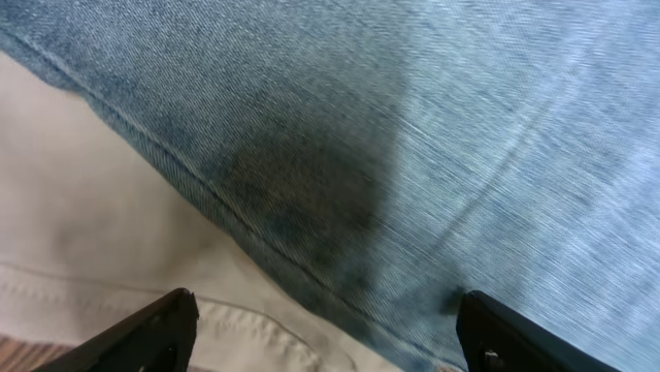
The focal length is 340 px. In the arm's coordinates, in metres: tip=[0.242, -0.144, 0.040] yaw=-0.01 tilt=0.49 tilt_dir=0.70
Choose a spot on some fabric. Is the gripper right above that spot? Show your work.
Fabric: pixel (408, 140)
Going straight down, the gripper lands at: (318, 297)
Gap right in the image ≈ 0.022 m
Gap up in the image ≈ 0.047 m
Image right, in the arm's axes = (cos(yaw), sin(yaw)) = (cos(-0.01), sin(-0.01)) = (1.000, -0.010)
Image up, in the arm's axes = (-sin(yaw), cos(yaw)) = (0.010, 1.000)
Move = gap right × image right + gap up × image up = 0.022 × (1.000, -0.010) + 0.047 × (0.010, 1.000) = (0.022, 0.047) m
New position = tip + move = (0.242, -0.144) + (0.022, 0.047) = (0.264, -0.097) m
Length of the move = √(0.022² + 0.047²) = 0.052 m
Lined up (within 0.02 m)? 0.052 ≥ 0.02, so no
